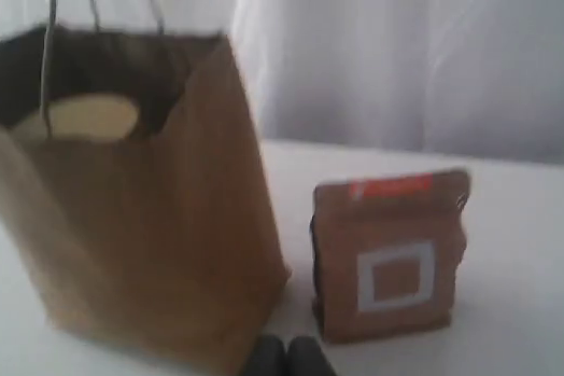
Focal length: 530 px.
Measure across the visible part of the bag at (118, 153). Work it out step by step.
Real size ~ 26.9 cm
Endpoints: (81, 334), (144, 34)
Size in pixels = sqrt((144 - 81)**2 + (334 - 34)**2) = 307 px
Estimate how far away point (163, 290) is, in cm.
39.0
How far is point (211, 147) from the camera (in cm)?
35.9
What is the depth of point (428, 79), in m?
0.772
